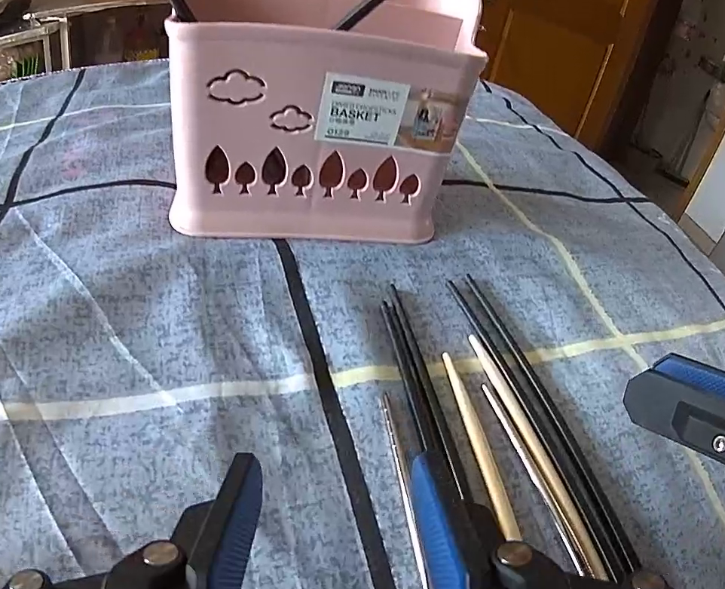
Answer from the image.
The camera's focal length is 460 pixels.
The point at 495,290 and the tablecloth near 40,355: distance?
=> approx 215 mm
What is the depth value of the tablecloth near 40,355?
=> I'd say 149 mm.
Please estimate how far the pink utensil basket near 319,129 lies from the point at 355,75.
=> roughly 31 mm
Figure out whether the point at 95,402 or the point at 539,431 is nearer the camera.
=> That would be the point at 95,402.
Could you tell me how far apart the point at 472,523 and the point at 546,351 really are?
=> It comes to 144 mm.
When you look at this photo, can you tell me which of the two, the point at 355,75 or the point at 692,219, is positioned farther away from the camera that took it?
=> Looks like the point at 692,219.
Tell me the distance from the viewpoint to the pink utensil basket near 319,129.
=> Somewhere near 204 mm.
